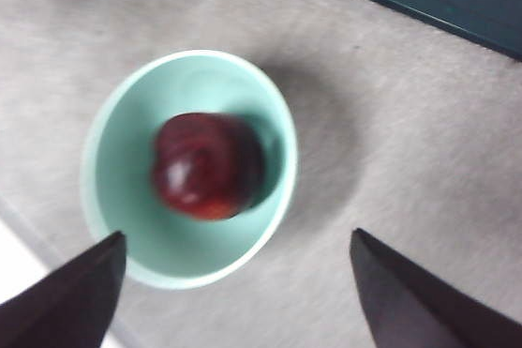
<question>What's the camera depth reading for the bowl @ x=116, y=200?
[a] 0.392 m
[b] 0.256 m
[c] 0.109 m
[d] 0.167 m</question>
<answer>b</answer>
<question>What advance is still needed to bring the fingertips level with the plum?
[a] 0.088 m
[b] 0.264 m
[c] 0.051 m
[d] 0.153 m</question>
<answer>a</answer>
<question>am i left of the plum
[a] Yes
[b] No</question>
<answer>b</answer>
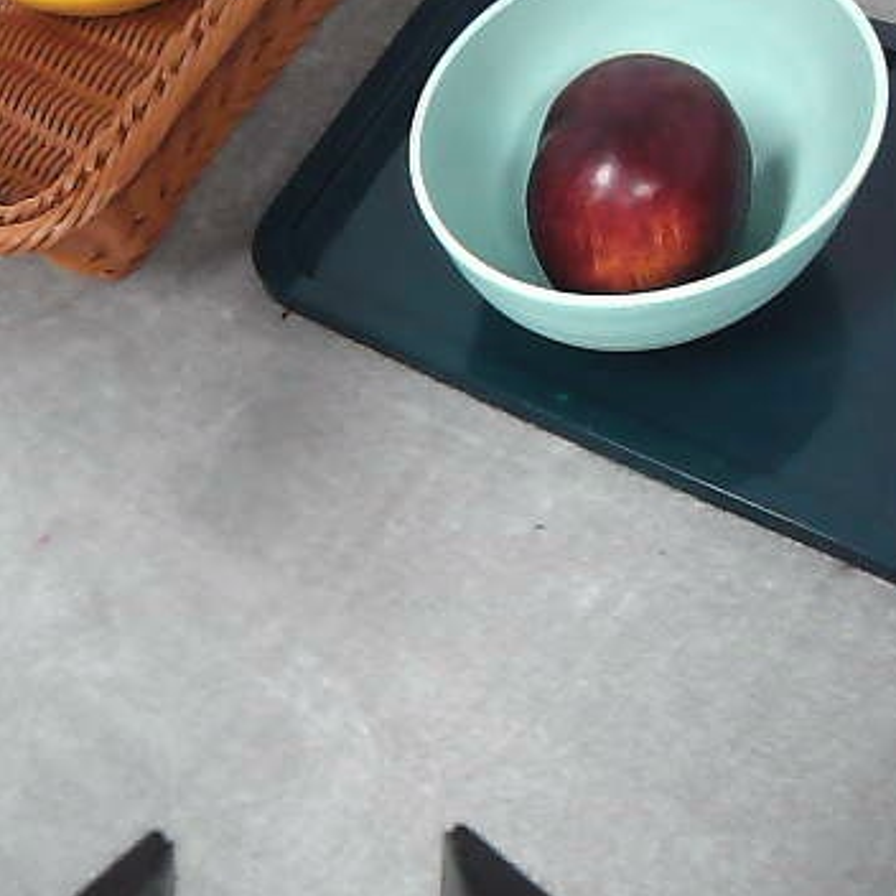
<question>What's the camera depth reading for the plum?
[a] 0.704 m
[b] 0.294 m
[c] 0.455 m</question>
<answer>b</answer>
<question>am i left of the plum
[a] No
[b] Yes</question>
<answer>b</answer>
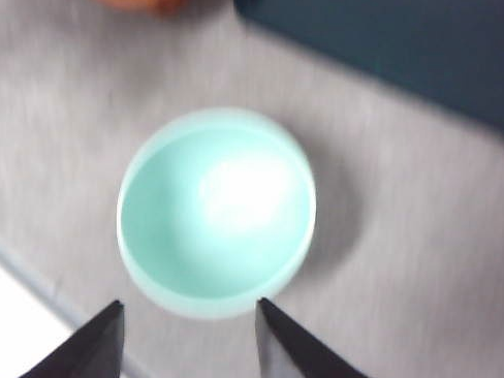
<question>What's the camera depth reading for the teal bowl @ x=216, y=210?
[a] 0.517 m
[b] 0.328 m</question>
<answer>b</answer>
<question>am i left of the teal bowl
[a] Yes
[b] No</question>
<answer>a</answer>
